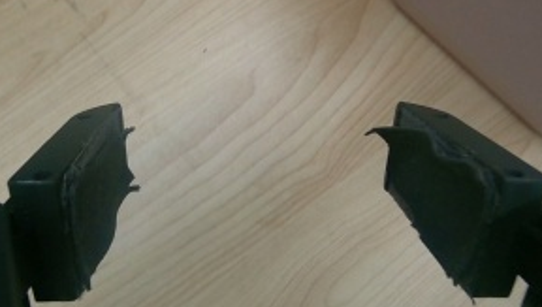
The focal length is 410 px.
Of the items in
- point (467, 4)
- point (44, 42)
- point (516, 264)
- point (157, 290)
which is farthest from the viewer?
point (44, 42)

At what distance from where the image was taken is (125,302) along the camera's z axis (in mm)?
203

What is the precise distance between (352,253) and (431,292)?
0.141ft

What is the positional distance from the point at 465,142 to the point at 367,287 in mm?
144

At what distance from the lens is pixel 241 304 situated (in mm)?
207

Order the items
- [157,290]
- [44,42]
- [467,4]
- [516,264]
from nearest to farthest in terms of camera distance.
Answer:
1. [516,264]
2. [157,290]
3. [467,4]
4. [44,42]

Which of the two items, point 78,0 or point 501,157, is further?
point 78,0

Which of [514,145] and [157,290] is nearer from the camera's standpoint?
[157,290]

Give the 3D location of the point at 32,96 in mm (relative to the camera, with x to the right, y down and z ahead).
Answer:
(-145, -34, 235)

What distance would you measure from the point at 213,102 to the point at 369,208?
107 mm

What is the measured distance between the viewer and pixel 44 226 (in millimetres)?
71

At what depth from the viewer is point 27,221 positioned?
2.77 inches

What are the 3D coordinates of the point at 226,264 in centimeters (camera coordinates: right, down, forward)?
(-2.3, 5.8, 21.2)

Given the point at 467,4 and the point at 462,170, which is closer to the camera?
the point at 462,170

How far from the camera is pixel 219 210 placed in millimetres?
221

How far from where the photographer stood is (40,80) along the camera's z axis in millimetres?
239

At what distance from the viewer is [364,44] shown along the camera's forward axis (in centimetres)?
26.2

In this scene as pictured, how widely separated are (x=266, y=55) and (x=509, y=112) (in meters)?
0.147

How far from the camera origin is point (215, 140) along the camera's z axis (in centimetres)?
23.4

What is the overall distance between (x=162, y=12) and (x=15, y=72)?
0.329ft

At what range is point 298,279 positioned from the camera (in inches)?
8.37

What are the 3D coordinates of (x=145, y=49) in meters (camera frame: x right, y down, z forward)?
(-0.079, -0.066, 0.250)

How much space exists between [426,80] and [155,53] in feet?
0.549
